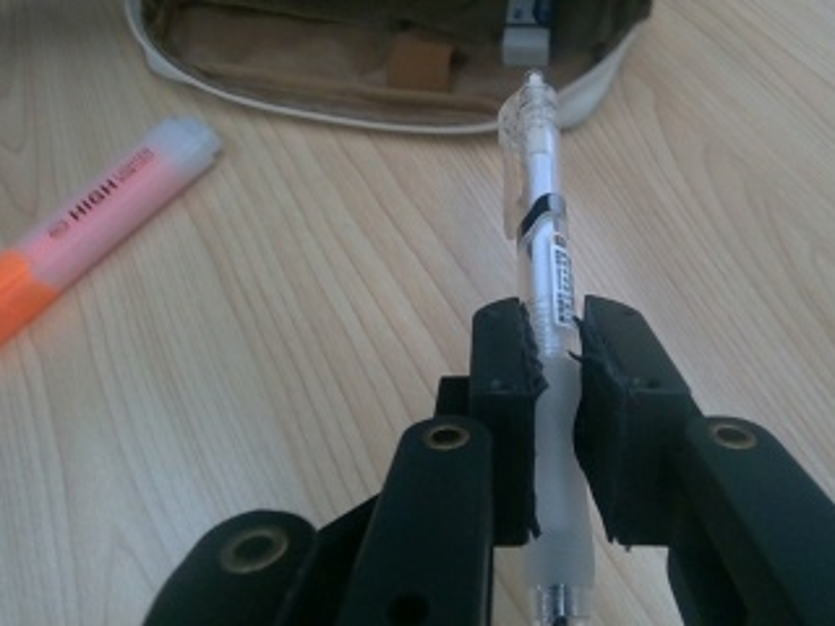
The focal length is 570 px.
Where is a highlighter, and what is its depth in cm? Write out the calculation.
Position in the image: (74, 241)
Endpoints: (52, 215), (94, 265)
Size in the image = √((94 - 52)² + (265 - 215)²) = 65 px
Physical size ≈ 2.3 cm
Distance from the camera = focal length · physical size / size in the image = 570 · 2.3 / 65 = 20.2 cm
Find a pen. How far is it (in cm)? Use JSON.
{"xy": [544, 220], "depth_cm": 10.7}
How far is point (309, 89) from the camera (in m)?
0.23
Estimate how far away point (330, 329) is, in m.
0.19
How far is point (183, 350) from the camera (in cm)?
19.2
